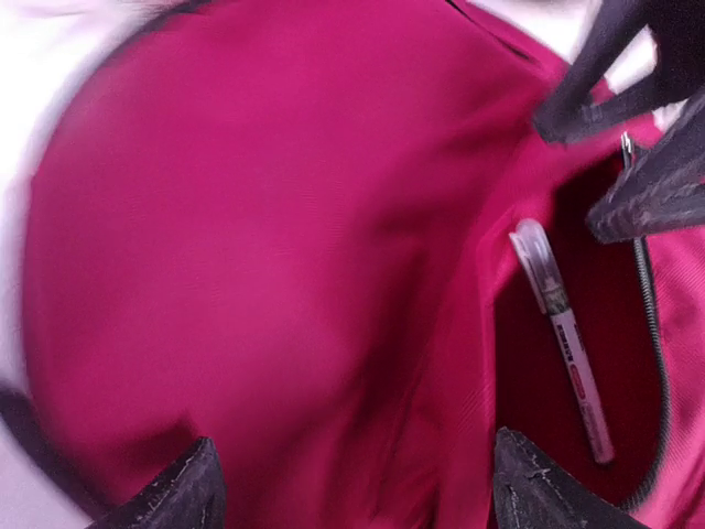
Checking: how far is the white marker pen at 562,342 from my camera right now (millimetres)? About 160 millimetres.
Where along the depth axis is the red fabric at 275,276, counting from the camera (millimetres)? About 132 millimetres.
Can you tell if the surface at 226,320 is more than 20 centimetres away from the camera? No.
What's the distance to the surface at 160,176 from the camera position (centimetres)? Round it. About 12 centimetres.
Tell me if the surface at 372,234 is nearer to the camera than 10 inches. Yes.
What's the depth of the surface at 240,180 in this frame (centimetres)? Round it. About 14 centimetres.
